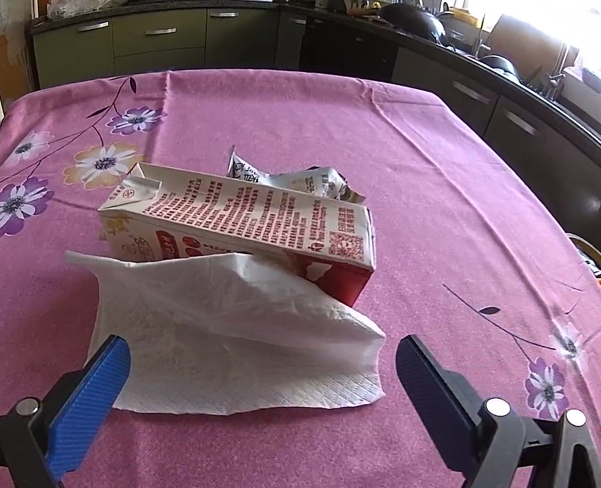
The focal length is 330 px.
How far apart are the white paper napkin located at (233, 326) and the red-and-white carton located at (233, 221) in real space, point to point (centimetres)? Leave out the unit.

4.0

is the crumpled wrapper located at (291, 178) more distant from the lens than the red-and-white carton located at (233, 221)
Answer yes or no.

yes

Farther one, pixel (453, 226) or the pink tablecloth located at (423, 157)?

pink tablecloth located at (423, 157)

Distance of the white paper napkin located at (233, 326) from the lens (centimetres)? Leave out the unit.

11.7

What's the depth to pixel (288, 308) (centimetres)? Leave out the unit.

11.3

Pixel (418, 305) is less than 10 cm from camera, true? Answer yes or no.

no

